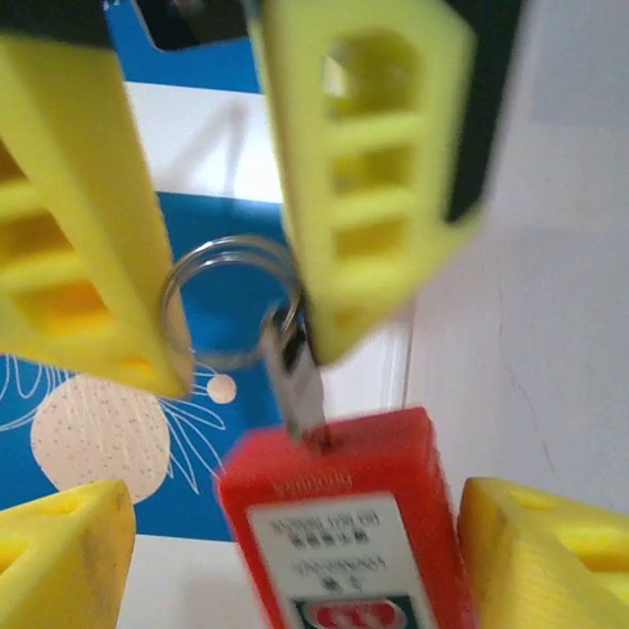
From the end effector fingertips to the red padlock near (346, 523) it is 1 centimeter.
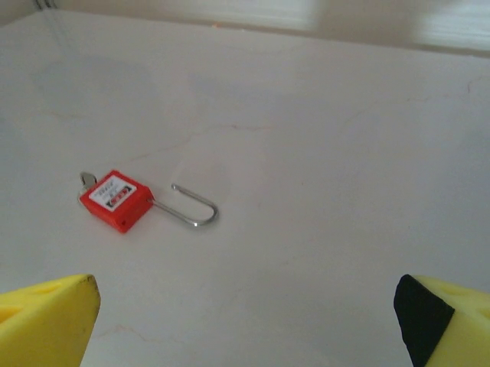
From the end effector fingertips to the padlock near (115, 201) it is 18 centimeters.
